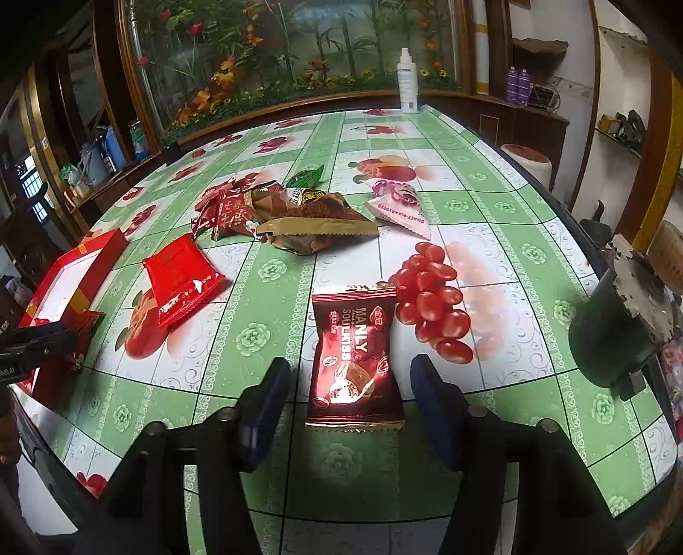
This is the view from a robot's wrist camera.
Is the surface at (145, 182) in excess of 1 m from the lens? Return a boolean. False
Give me the depth of the surface at (161, 223). Along the camera's viewing axis, the surface at (161, 223) is 0.287 m out.
Compute the depth difference, the surface at (357, 85) minus the surface at (332, 195). From the camera, the surface at (357, 85) is more distant than the surface at (332, 195) by 0.838 m.
camera to the surface at (326, 369) distance pls The photo places the surface at (326, 369) at a depth of 0.118 m.
